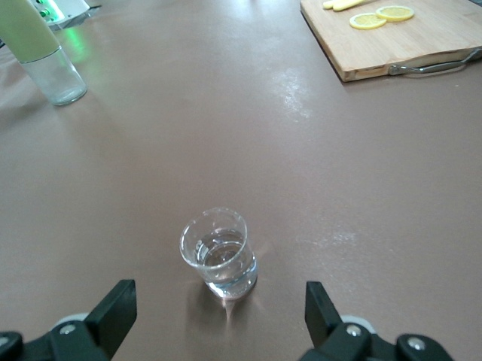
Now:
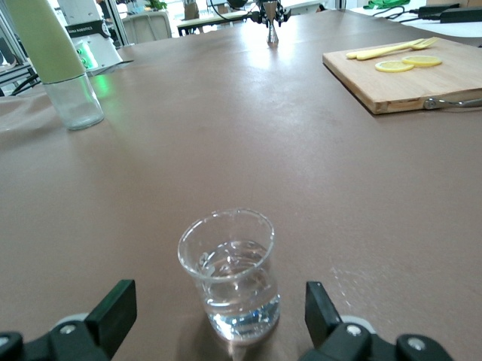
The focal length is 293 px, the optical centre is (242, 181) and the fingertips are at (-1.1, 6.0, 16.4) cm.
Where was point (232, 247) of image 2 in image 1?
[218, 234]
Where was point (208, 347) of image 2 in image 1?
[208, 303]
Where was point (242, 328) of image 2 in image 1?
[231, 289]
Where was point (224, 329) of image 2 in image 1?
[219, 291]
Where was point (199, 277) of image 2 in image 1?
[197, 267]
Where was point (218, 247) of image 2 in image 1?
[208, 234]
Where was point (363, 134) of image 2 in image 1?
[331, 106]
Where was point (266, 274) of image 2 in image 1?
[247, 252]
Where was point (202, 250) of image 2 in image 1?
[197, 240]
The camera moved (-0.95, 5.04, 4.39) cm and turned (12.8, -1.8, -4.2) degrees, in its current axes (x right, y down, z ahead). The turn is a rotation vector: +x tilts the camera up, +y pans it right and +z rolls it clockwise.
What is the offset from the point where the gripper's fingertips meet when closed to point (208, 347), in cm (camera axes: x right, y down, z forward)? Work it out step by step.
Match in image 1: (208, 303)
Lens distortion: small
Without the rotation = (208, 303) rotated by (-12.8, 1.8, 4.2) degrees = (201, 385)
Disparity in y = 385 - 347 = 38 px
Pixels from centre = 385 - 181 = 204 px
Depth = (focal length * move down - pixels from centre * move ahead) / disparity = (293 * 5.04 - 204 * 4.39) / 38 = (1476.72 - 895.56) / 38 = 581.16 / 38 = 15.3 cm
Right of the camera = (x - centre x) * depth / focal length = (208 - 242) * 15.3 / 293 = -1.8 cm
Down from the camera = (y - centre y) * depth / focal length = (347 - 181) * 15.3 / 293 = 8.7 cm
Offset = (right, down, depth) - fingertips = (-1.8, 8.7, 15.3) - (-1.1, 6.0, 16.4) = (-0.7, 2.7, -1.1) cm
If I closed now, would that point be between the fingertips? no
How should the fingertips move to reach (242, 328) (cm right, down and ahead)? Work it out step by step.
Match in image 1: (231, 289)
Lens distortion: small
Without the rotation = (231, 289) rotated by (-12.8, 1.8, 4.2) degrees = (228, 370)
Disparity in y = 370 - 328 = 42 px
Pixels from centre = 370 - 181 = 189 px
Depth = (focal length * move down - pixels from centre * move ahead) / disparity = (293 * 5.04 - 189 * 4.39) / 42 = (1476.72 - 829.71) / 42 = 647.01 / 42 = 15.4 cm
Right of the camera = (x - centre x) * depth / focal length = (242 - 242) * 15.4 / 293 = 0.0 cm
Down from the camera = (y - centre y) * depth / focal length = (328 - 181) * 15.4 / 293 = 7.7 cm
Offset = (right, down, depth) - fingertips = (0.0, 7.7, 15.4) - (-1.1, 6.0, 16.4) = (1.1, 1.7, -1.0) cm
If I closed now, would that point be between the fingertips? maybe
